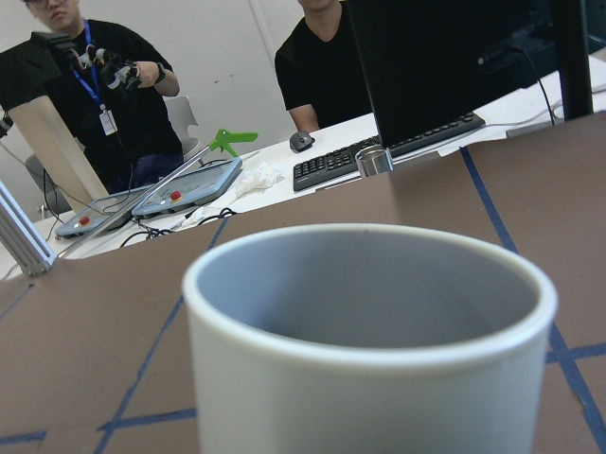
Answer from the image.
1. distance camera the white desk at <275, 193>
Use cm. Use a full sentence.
In camera coordinates, the white desk at <275, 193> has a depth of 105.0 cm.
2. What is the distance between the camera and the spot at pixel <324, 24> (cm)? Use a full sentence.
Measured from the camera, the spot at pixel <324, 24> is 147.8 cm away.
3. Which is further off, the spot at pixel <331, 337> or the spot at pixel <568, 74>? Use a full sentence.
Of the spot at pixel <331, 337> and the spot at pixel <568, 74>, the more distant from the viewpoint is the spot at pixel <568, 74>.
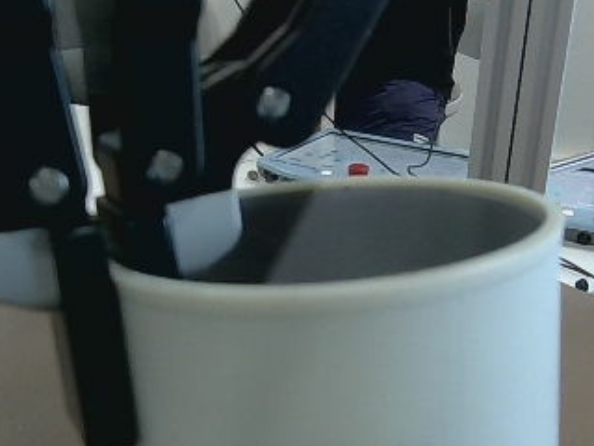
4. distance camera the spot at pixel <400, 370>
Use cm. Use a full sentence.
In camera coordinates, the spot at pixel <400, 370> has a depth of 13.5 cm.
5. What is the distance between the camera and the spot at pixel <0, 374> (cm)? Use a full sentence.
Measured from the camera, the spot at pixel <0, 374> is 58.4 cm away.
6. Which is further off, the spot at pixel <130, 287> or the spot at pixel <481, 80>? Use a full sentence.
Of the spot at pixel <130, 287> and the spot at pixel <481, 80>, the more distant from the viewpoint is the spot at pixel <481, 80>.
